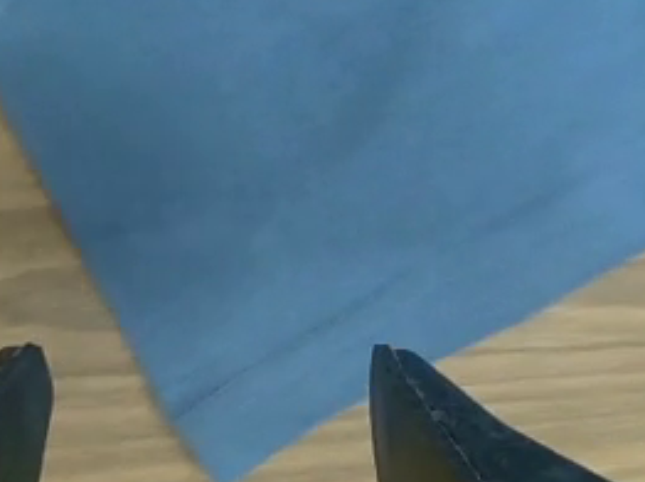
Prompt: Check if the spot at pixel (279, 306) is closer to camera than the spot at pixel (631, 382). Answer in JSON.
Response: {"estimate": true}

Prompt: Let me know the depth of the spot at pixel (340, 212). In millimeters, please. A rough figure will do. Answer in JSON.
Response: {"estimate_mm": 189}

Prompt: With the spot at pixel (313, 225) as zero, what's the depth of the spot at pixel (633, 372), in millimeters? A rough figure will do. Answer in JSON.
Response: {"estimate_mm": 48}

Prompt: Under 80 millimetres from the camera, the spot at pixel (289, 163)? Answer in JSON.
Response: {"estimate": false}

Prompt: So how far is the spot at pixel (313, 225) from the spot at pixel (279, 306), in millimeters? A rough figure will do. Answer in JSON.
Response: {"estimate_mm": 19}

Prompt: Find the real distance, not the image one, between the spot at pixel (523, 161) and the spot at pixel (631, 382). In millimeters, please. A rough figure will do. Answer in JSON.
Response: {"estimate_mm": 74}

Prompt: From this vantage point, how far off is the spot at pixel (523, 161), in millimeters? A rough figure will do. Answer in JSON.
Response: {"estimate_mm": 197}

